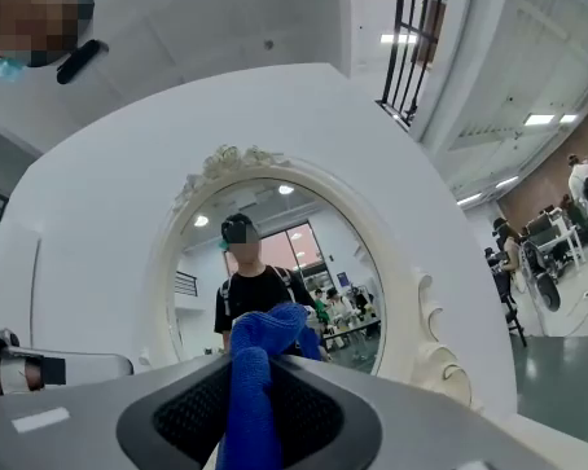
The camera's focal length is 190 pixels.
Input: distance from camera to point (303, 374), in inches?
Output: 2.9 in
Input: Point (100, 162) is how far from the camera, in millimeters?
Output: 630 mm
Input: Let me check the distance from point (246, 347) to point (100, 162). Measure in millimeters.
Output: 1108 mm
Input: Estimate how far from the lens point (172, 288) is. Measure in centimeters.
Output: 40.5 cm
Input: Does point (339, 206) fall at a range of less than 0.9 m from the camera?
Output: yes
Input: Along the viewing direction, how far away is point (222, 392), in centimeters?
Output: 7.3 cm
